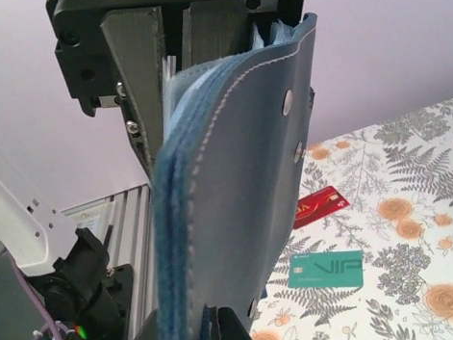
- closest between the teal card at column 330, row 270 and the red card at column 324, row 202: teal card
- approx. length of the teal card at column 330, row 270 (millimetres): 83
